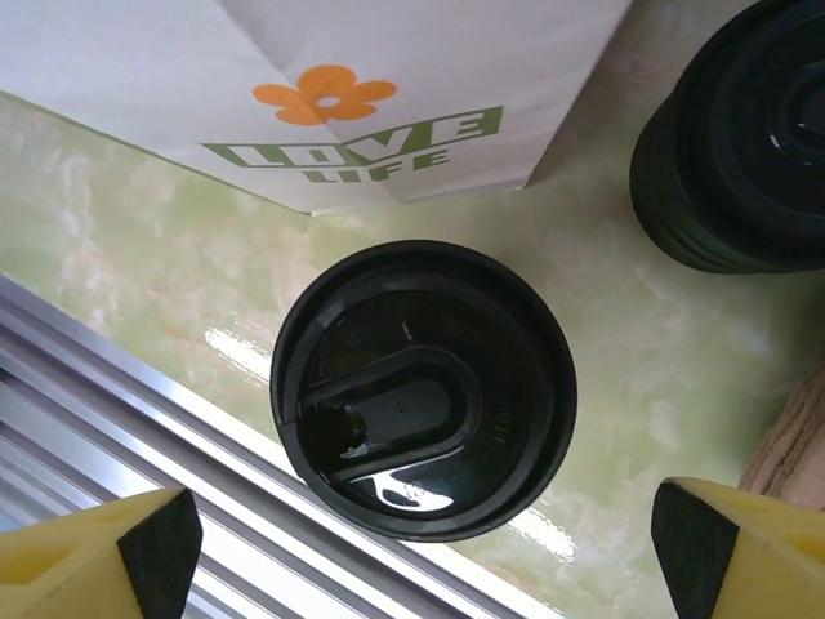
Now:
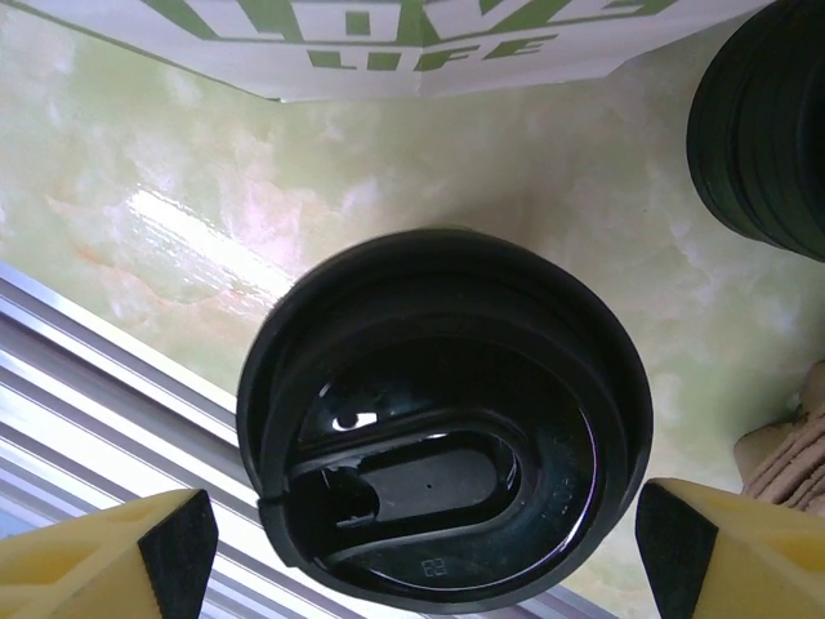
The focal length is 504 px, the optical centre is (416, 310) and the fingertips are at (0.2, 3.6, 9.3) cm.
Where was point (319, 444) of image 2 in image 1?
[323, 382]
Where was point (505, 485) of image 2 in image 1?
[457, 409]
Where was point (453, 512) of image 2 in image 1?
[420, 434]
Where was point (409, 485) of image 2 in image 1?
[387, 411]
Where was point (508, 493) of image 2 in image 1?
[460, 415]
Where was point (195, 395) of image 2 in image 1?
[250, 454]
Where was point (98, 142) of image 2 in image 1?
[186, 246]
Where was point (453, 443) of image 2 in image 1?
[417, 374]
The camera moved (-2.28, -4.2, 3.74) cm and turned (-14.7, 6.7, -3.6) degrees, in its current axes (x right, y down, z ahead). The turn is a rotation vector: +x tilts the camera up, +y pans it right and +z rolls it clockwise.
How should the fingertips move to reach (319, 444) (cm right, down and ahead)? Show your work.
In image 1: (323, 382)
Lens distortion: small
Without the rotation = (323, 382) rotated by (14.7, -6.7, 3.6) degrees = (260, 244)
Shift in y = 244 - 444 = -200 px
Pixels from centre = 244 - 310 = -66 px
Depth = (focal length × move down - pixels from centre × move ahead) / shift = (504 × (-4.2) - (-66) × 3.74) / (-200) = (-2116.8 - (-246.84)) / (-200) = -1869.96 / (-200) = 9.3 cm
Right of the camera = (x - centre x) × depth / focal length = (319 - 416) × 9.3 / 504 = -1.8 cm
Down from the camera = (y - centre y) × depth / focal length = (444 - 310) × 9.3 / 504 = 2.5 cm
Offset = (right, down, depth) - fingertips = (-1.8, 2.5, 9.3) - (0.2, 3.6, 9.3) = (-2.0, -1.1, 0.0) cm
Is that point where the fingertips would close? maybe
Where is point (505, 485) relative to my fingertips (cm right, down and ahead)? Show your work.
In image 1: (457, 409)
Lens distortion: small
Without the rotation = (457, 409) rotated by (14.7, -6.7, 3.6) degrees = (395, 279)
Shift in y = 279 - 485 = -206 px
Pixels from centre = 279 - 310 = -31 px
Depth = (focal length × move down - pixels from centre × move ahead) / shift = (504 × (-4.2) - (-31) × 3.74) / (-206) = (-2116.8 - (-115.94)) / (-206) = -2000.86 / (-206) = 9.7 cm
Right of the camera = (x - centre x) × depth / focal length = (505 - 416) × 9.7 / 504 = 1.7 cm
Down from the camera = (y - centre y) × depth / focal length = (485 - 310) × 9.7 / 504 = 3.4 cm
Offset = (right, down, depth) - fingertips = (1.7, 3.4, 9.7) - (0.2, 3.6, 9.3) = (1.5, -0.2, 0.4) cm
Is that point where the fingertips would close? yes
